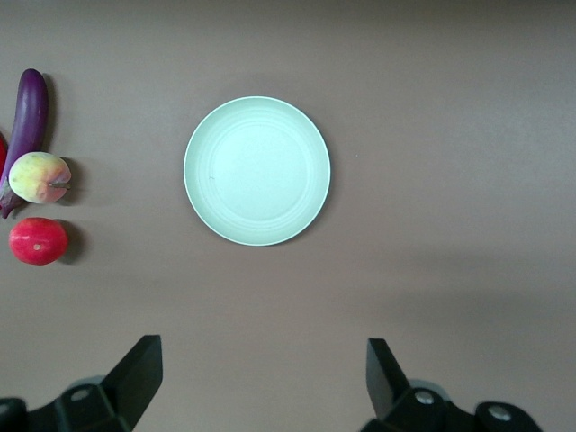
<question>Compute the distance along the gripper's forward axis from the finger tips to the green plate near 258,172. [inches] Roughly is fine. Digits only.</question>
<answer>16</answer>
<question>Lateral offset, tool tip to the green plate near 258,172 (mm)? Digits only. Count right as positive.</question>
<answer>-35</answer>
